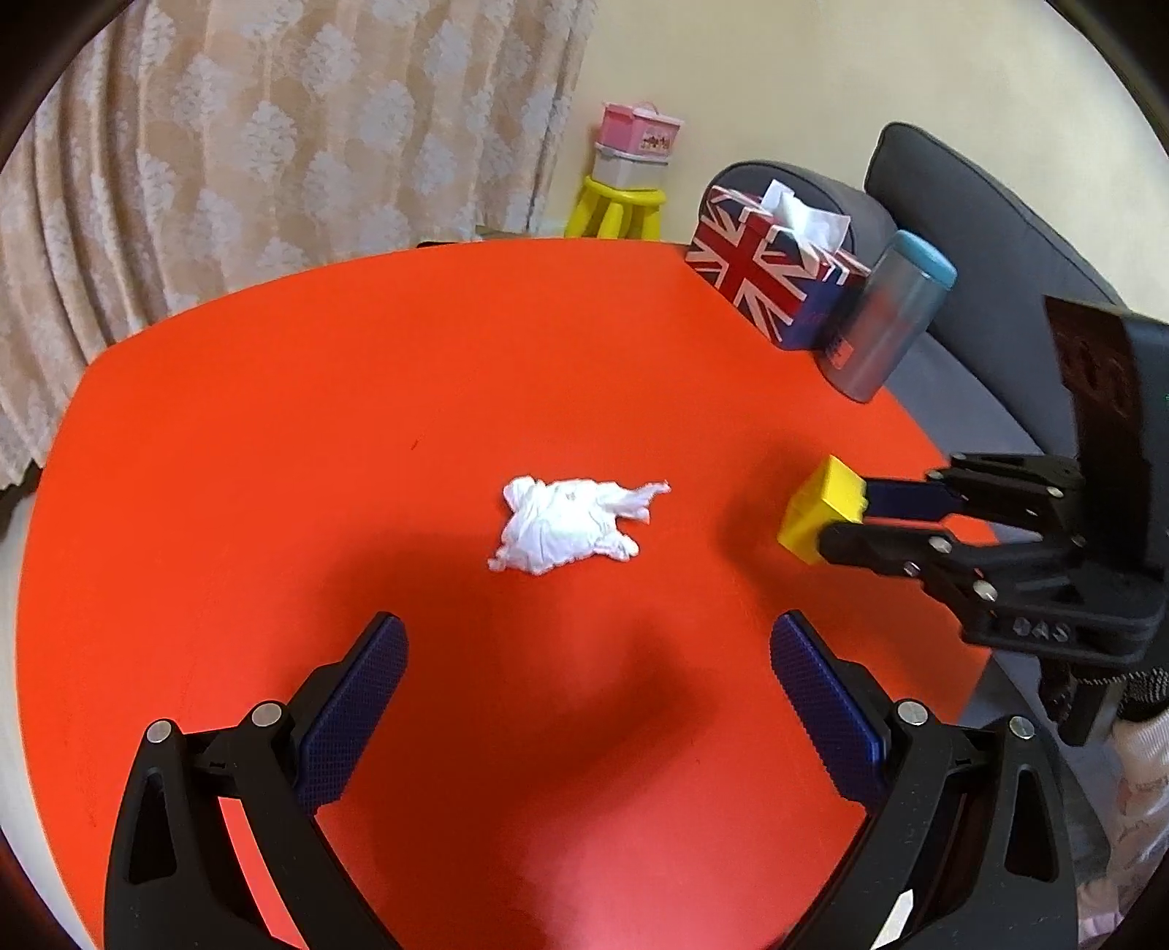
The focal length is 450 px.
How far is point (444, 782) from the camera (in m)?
0.13
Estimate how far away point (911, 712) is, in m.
0.06
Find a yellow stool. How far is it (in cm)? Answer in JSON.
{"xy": [622, 202], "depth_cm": 121.8}
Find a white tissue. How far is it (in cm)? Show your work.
Position in the image: (562, 522)
Edges: (577, 560), (581, 479)
Span in pixels = √((581 − 577)² + (560 − 479)²) = 81 px
Physical span ≈ 3.3 cm
Depth = focal length × physical span ÷ span in pixels = 450 × 3.3 ÷ 81 = 18.3 cm
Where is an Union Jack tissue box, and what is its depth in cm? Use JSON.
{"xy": [793, 288], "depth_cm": 32.6}
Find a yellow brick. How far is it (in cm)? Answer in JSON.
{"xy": [830, 496], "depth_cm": 15.3}
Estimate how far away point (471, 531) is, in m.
0.20
